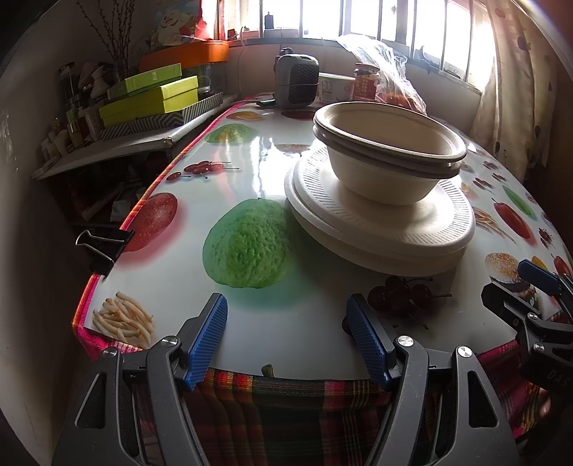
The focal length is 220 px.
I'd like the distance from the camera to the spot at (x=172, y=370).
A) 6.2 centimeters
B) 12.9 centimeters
A
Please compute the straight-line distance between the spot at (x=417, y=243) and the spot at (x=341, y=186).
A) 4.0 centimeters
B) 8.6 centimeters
B
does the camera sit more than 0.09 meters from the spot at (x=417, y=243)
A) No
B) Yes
B
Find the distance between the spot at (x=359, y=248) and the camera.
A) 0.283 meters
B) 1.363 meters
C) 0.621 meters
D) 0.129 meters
D
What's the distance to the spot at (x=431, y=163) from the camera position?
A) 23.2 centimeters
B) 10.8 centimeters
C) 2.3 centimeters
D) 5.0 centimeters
B
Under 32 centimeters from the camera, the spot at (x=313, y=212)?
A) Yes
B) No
A
